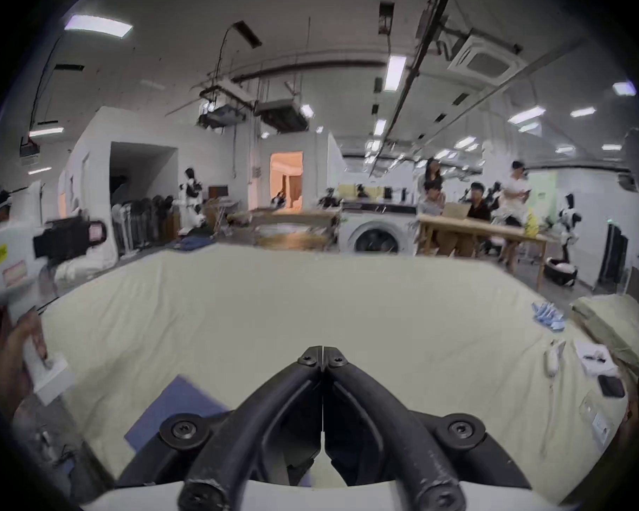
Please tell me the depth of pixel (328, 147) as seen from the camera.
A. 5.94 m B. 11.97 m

A.

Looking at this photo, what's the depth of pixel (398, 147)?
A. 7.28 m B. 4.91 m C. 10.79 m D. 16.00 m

A.

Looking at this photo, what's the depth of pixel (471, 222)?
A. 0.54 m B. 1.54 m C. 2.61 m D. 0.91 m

B.

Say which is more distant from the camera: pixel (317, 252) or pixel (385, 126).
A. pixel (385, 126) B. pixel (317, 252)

A.

